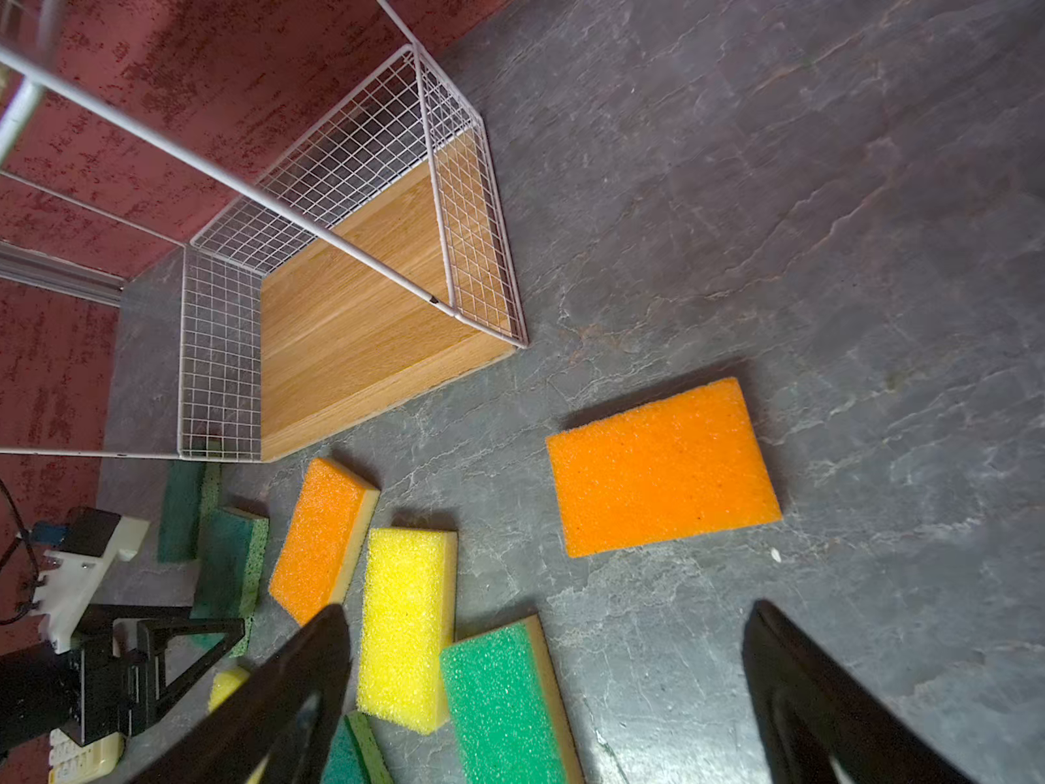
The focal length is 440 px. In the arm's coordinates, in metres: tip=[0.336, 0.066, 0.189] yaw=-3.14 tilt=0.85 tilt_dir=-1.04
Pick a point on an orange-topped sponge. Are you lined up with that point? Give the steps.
Orange-topped sponge: pixel (662, 475)
Where the gripper would land if it went straight down: (694, 549)
Offset right in the image ≈ -0.009 m
Offset up in the image ≈ 0.037 m
Image right, in the arm's axes = (cos(yaw), sin(yaw)) = (cos(-3.14), sin(-3.14)) = (-1.000, -0.002)
Image up, in the arm's axes = (-sin(yaw), cos(yaw)) = (0.002, -1.000)
Move = offset right * image right + offset up * image up = -0.009 * (-1.000, -0.002) + 0.037 * (0.002, -1.000) = (0.009, -0.037) m
Goal = tip + move = (0.336, 0.066) + (0.009, -0.037) = (0.345, 0.029) m
Length of the move = sqrt(0.009^2 + (-0.037)^2) = 0.038 m
Lined up (within 0.02 m)? 0.038 >= 0.02, so no
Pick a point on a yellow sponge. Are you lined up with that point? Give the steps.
Yellow sponge: pixel (410, 578)
Where the gripper would land if it went straight down: (694, 549)
Offset right in the image ≈ -0.186 m
Offset up in the image ≈ -0.024 m
Image right, in the arm's axes = (cos(yaw), sin(yaw)) = (cos(-3.14), sin(-3.14)) = (-1.000, -0.002)
Image up, in the arm's axes = (-sin(yaw), cos(yaw)) = (0.002, -1.000)
Move = offset right * image right + offset up * image up = -0.186 * (-1.000, -0.002) + (-0.024) * (0.002, -1.000) = (0.186, 0.024) m
Goal = tip + move = (0.336, 0.066) + (0.186, 0.024) = (0.522, 0.090) m
Length of the move = sqrt(0.186^2 + 0.024^2) = 0.188 m
Lined up (within 0.02 m)? 0.188 >= 0.02, so no
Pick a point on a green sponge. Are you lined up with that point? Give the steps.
Green sponge: pixel (514, 739)
Where the gripper would land if it went straight down: (694, 549)
Offset right in the image ≈ -0.105 m
Offset up in the image ≈ -0.101 m
Image right, in the arm's axes = (cos(yaw), sin(yaw)) = (cos(-3.14), sin(-3.14)) = (-1.000, -0.002)
Image up, in the arm's axes = (-sin(yaw), cos(yaw)) = (0.002, -1.000)
Move = offset right * image right + offset up * image up = -0.105 * (-1.000, -0.002) + (-0.101) * (0.002, -1.000) = (0.105, 0.101) m
Goal = tip + move = (0.336, 0.066) + (0.105, 0.101) = (0.441, 0.167) m
Length of the move = sqrt(0.105^2 + 0.101^2) = 0.146 m
Lined up (within 0.02 m)? 0.146 >= 0.02, so no
